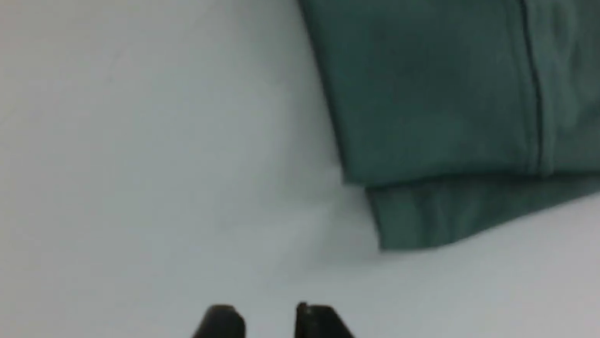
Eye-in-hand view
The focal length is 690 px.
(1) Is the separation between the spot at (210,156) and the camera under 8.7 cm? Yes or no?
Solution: no
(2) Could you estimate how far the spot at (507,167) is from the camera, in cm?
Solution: approximately 20.6 cm
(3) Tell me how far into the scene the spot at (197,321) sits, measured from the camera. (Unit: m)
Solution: approximately 0.226 m
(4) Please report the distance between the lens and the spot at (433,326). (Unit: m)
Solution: approximately 0.221 m
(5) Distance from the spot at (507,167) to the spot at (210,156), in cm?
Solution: approximately 8.8 cm
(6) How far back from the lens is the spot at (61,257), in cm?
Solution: approximately 22.3 cm
